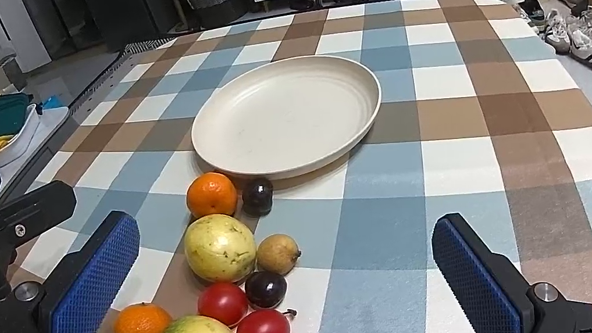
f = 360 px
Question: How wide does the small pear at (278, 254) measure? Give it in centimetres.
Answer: That'd be about 2.8 cm.

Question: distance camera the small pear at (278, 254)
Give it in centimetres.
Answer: Close to 22.4 cm.

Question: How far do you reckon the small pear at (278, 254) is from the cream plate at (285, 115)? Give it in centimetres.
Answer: Somewhere around 18.5 cm.

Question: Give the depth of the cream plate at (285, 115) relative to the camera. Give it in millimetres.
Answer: That's 385 mm.

